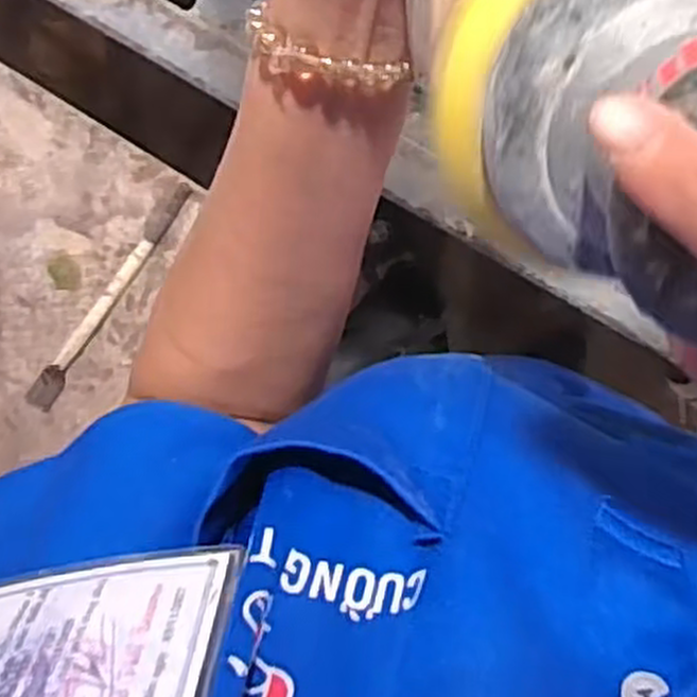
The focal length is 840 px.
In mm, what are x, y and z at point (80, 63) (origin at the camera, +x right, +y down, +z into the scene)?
(-412, -447, 1281)

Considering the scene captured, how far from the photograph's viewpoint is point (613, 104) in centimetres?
15.0

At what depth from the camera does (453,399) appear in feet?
0.895

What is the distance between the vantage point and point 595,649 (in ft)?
0.728

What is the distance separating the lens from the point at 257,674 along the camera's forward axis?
21.6cm

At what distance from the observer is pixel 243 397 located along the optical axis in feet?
1.064

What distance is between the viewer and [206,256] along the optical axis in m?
0.305

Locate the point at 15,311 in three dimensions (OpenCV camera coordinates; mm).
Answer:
(-258, -36, 691)

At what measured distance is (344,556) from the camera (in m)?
0.240

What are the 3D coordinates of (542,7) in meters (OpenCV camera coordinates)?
(0.048, -0.083, 0.192)

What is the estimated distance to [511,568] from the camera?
9.10 inches

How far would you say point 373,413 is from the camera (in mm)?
265
